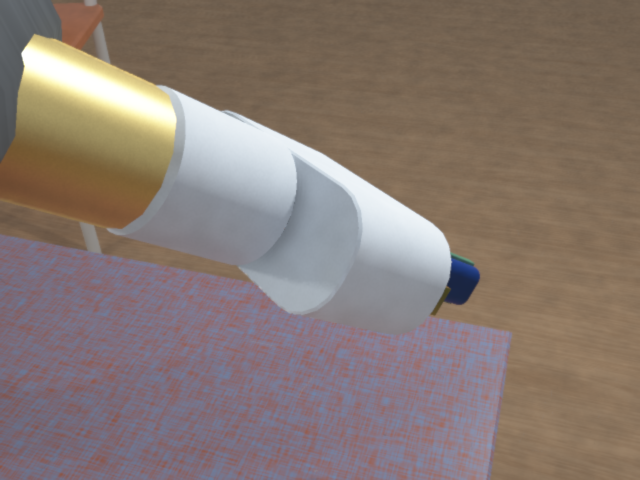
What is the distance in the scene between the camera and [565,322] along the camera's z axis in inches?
54.04

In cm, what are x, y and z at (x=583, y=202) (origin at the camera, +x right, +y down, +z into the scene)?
(65.3, -9.3, 171.1)

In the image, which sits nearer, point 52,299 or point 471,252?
point 52,299

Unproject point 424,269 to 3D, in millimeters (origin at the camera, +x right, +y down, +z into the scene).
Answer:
(39, 11, 257)

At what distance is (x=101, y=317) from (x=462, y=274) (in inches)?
11.62

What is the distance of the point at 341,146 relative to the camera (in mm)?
1981

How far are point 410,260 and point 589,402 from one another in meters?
1.09

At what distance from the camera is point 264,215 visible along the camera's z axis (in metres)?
0.24

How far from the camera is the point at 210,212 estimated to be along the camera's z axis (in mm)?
228

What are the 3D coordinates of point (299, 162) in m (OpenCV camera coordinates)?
(-0.008, -0.029, 0.258)

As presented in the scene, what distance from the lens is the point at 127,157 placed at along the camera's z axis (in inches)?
8.00

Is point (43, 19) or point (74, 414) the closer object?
point (43, 19)

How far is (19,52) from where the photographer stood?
0.18 metres

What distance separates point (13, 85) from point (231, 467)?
28.9 centimetres

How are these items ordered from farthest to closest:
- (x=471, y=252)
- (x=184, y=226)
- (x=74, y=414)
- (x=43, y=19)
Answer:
(x=471, y=252) → (x=74, y=414) → (x=184, y=226) → (x=43, y=19)

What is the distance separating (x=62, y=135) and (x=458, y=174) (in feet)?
5.62

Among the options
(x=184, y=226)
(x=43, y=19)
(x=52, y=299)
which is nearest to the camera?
(x=43, y=19)

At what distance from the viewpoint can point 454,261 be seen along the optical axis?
1.093ft

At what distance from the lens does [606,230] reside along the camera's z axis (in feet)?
5.30

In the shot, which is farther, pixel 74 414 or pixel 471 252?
pixel 471 252

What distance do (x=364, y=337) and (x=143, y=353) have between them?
15.5 centimetres

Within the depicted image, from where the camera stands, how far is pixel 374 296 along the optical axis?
24.5 centimetres

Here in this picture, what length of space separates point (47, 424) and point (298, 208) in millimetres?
277
